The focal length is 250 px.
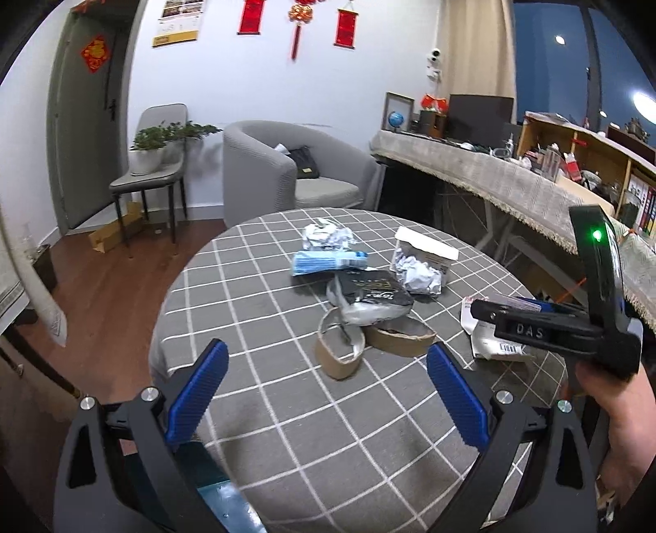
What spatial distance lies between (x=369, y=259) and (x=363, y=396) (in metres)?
0.195

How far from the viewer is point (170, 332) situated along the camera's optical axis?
17.8cm

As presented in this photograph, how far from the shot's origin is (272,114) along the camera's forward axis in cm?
133.3

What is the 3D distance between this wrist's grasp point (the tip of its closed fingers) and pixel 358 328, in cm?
6.8

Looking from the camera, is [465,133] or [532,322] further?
[465,133]

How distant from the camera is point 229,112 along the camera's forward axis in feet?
4.081

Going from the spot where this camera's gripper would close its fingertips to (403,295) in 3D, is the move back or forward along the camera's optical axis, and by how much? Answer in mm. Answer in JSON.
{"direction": "forward", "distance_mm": 59}

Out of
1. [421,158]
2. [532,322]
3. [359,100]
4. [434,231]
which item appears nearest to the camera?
[532,322]

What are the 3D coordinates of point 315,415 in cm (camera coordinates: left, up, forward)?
(0.7, -9.2, 14.3)

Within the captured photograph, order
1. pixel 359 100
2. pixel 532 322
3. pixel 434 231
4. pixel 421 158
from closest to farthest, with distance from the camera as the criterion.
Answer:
pixel 532 322 < pixel 434 231 < pixel 421 158 < pixel 359 100

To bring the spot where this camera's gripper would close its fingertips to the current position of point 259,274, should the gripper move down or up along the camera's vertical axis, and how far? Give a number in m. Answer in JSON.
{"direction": "up", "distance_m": 0.031}

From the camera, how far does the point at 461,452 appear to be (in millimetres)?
119

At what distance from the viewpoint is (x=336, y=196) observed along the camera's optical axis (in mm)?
1141

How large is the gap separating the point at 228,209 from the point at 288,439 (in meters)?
1.196

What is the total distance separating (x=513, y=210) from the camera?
71.2 centimetres

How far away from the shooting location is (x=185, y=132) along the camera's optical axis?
1.067 meters

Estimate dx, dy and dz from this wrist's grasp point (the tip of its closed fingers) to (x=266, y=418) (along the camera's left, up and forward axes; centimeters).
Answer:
(3.7, -5.7, 0.5)

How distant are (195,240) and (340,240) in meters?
1.281

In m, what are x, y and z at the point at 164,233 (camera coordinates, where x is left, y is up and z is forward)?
(1.016, 0.237, 1.336)

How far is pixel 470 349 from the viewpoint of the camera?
20.3 cm

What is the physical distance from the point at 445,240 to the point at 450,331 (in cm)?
24.5

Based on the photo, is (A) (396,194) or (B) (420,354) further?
(A) (396,194)

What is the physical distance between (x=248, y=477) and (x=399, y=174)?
1.679 metres

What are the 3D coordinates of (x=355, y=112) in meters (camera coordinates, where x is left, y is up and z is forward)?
(-0.197, 1.075, 1.454)

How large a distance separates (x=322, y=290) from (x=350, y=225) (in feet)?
0.607

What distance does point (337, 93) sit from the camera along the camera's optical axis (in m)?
1.346

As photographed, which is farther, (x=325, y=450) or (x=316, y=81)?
(x=316, y=81)
